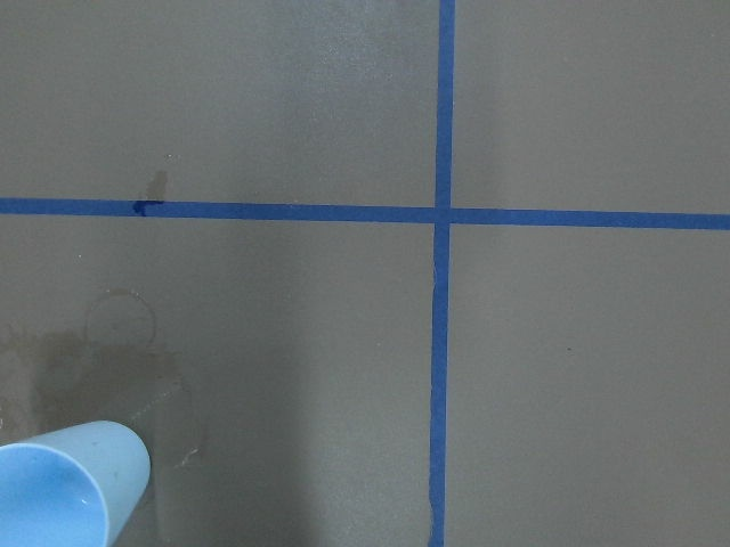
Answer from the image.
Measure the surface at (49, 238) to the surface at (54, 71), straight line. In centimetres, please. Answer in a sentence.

The actual distance between the surface at (49, 238) and the surface at (54, 71) is close to 10.5 centimetres.

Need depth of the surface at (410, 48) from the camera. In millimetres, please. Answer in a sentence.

The estimated depth of the surface at (410, 48) from the camera is 337 millimetres.

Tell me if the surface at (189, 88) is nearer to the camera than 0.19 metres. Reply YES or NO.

NO

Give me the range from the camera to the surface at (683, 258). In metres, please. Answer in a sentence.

Along the camera's viewing axis, the surface at (683, 258) is 0.344 metres out.

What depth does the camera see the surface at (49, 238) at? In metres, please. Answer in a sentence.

The range from the camera to the surface at (49, 238) is 0.327 metres.

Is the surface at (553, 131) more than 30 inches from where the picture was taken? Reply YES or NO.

NO

